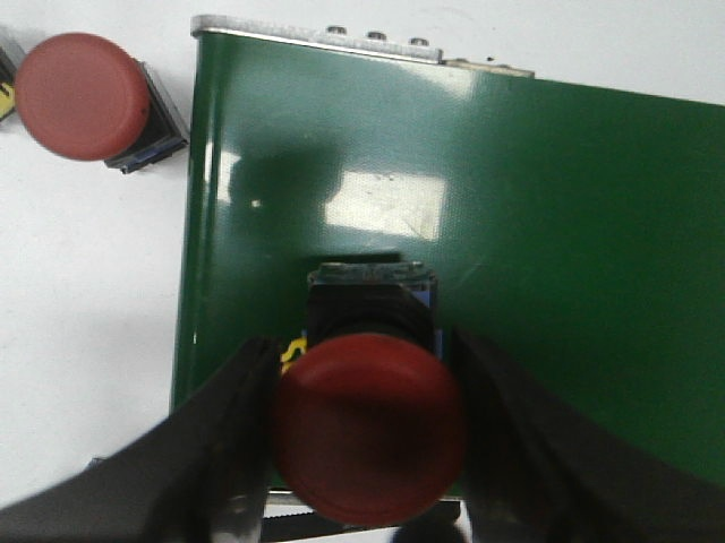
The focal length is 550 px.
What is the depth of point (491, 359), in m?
0.11
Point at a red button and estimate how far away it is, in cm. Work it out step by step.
Position in the image: (82, 91)
Edge pixels: (82, 34), (82, 158)
Size in the image = 158 - 34 = 124 px
Physical size: about 3.7 cm
Depth = focal length * physical size / size in the image = 550 * 3.7 / 124 = 16.4 cm
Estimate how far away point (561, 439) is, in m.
0.08
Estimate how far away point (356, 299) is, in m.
0.13
